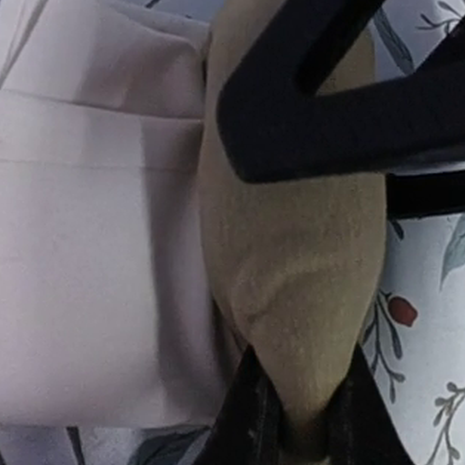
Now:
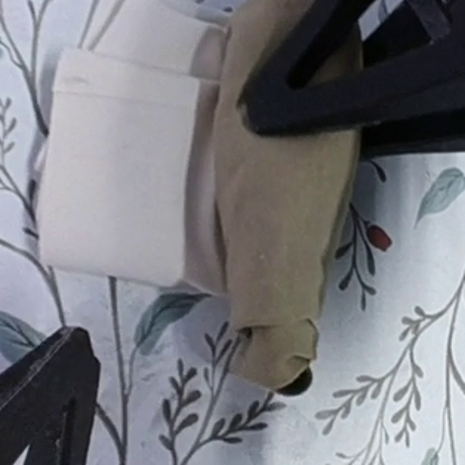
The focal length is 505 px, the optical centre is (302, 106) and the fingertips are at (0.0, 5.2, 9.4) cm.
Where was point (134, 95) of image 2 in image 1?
[69, 155]
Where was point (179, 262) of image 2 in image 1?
[160, 395]
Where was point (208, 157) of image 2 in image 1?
[189, 239]
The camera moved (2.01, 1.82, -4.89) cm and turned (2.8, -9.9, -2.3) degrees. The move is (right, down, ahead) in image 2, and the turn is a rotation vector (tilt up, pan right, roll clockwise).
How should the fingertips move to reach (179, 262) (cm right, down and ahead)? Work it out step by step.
Match in image 1: (160, 395)
Lens distortion: too large to triangulate
Estimated depth: about 13.6 cm
Right of the camera: about -3.5 cm
Down from the camera: about 4.4 cm
From the fingertips = (right, down, depth) - fingertips = (-3.5, 4.4, 13.6) - (0.0, 5.2, 9.4) = (-3.5, -0.8, 4.2) cm
Would the fingertips close on that exact spot? no
